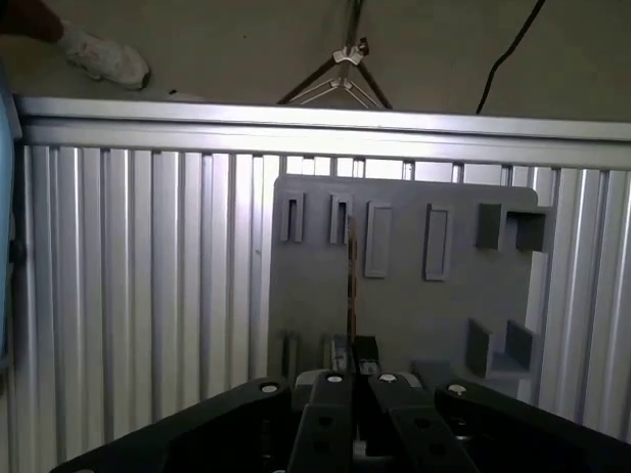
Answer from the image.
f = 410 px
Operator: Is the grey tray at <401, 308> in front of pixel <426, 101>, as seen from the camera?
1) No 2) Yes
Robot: 2
